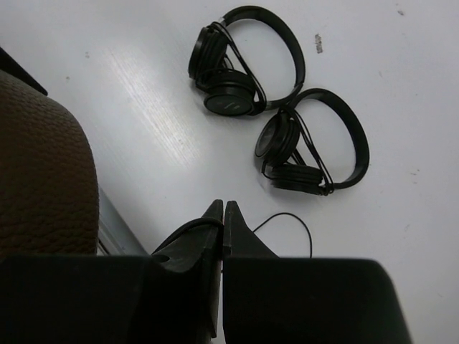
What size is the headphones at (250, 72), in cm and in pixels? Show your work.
Real span ≈ 13.8 cm
Edges: (222, 18), (269, 109)
Span in pixels = √((269 - 222)² + (109 - 18)²) = 102 px
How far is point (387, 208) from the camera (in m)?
0.44
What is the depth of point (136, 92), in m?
0.38
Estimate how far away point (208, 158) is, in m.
0.39
